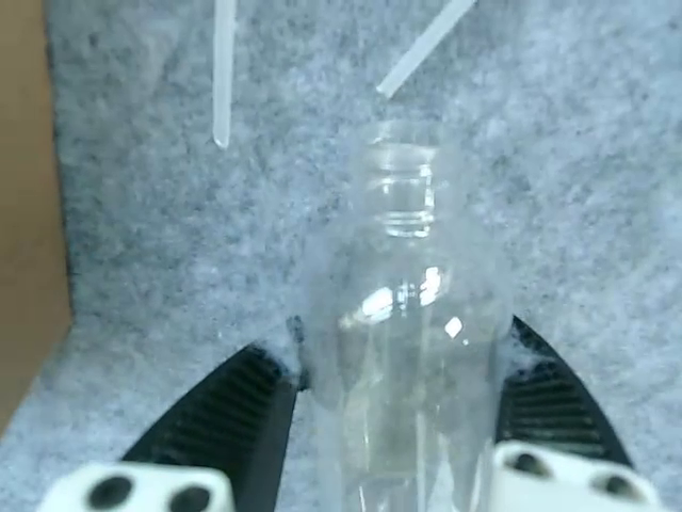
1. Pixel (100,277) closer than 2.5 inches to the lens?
no
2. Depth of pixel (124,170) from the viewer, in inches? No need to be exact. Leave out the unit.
4
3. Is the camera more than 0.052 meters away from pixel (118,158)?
yes
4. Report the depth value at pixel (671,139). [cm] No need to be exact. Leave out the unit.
10
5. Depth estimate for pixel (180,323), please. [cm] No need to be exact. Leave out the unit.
12
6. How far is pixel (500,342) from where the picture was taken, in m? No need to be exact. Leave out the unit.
0.11
